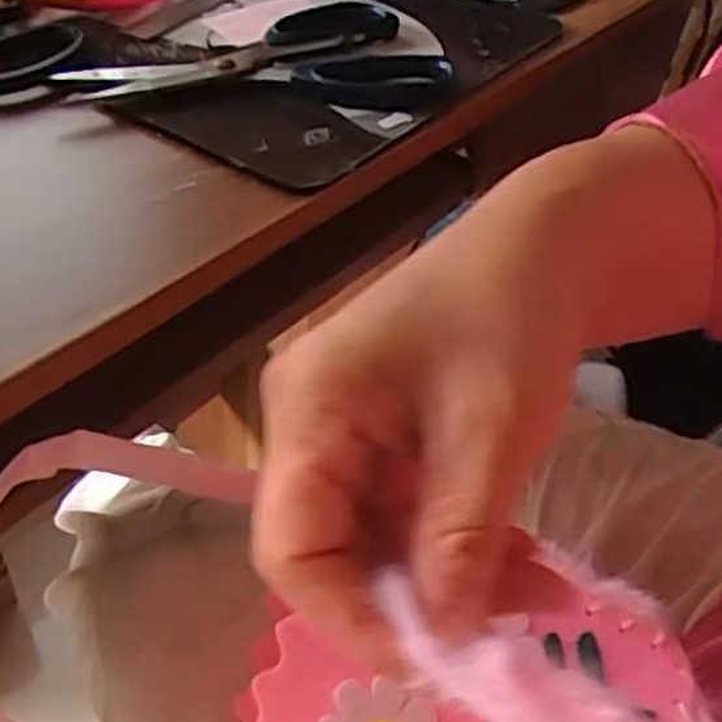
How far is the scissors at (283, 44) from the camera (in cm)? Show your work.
Edge pixels: (50, 76), (454, 84)
Real size across the view ≈ 20.1 cm
Apparent size = √((454 - 50)² + (84 - 76)²) = 404 px
Focal length ≈ 820 px
Distance = focal length × real size / apparent size = 820 × 20.1 / 404 = 40.8 cm
